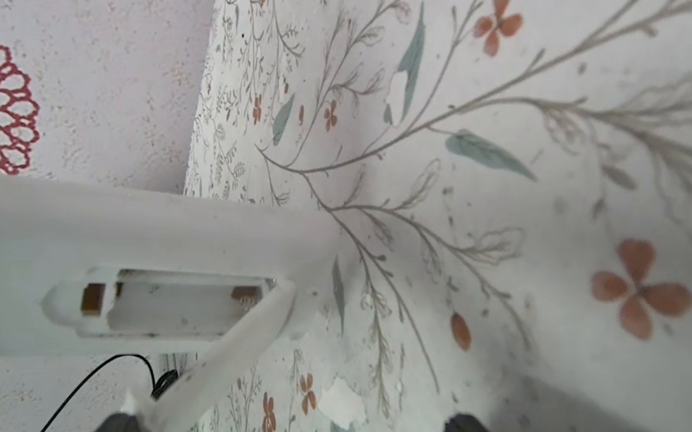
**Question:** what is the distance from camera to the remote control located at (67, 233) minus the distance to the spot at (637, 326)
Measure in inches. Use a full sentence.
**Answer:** The difference in camera distance, the remote control located at (67, 233) minus the spot at (637, 326), is 1.0 inches.

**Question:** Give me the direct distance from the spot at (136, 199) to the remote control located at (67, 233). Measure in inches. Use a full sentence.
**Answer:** The estimated distance from the remote control located at (67, 233) to the spot at (136, 199) is 0.7 inches.

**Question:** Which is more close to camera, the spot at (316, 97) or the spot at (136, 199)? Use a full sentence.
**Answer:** Between the spot at (316, 97) and the spot at (136, 199), the one closer to the camera is the spot at (136, 199).

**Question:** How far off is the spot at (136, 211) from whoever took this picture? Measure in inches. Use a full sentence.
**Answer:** The spot at (136, 211) sits 4.6 inches from the camera.

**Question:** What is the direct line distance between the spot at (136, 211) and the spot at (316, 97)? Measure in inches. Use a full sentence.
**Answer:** A straight line from the spot at (136, 211) to the spot at (316, 97) would be 4.2 inches long.

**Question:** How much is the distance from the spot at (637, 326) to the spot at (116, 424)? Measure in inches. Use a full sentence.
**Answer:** The Euclidean distance from the spot at (637, 326) to the spot at (116, 424) measures 3.6 inches.

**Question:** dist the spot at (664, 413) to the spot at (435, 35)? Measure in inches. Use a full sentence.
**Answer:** Measured point to point, the spot at (664, 413) and the spot at (435, 35) are 3.8 inches apart.

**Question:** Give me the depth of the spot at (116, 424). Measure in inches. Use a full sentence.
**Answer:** The picture puts the spot at (116, 424) at a depth of 3.4 inches.

